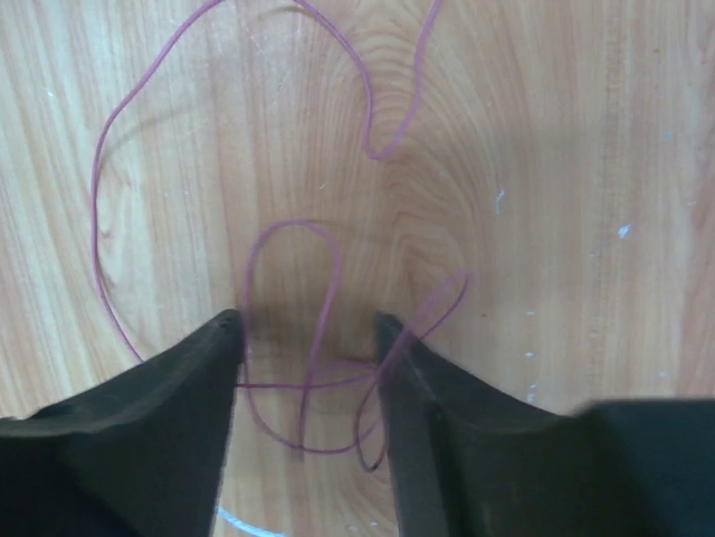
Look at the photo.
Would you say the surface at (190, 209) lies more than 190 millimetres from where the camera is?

No

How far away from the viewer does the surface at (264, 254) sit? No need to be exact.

Approximately 14 centimetres

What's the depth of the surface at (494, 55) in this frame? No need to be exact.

Approximately 13 centimetres

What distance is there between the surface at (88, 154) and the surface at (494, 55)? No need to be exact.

Approximately 12 centimetres

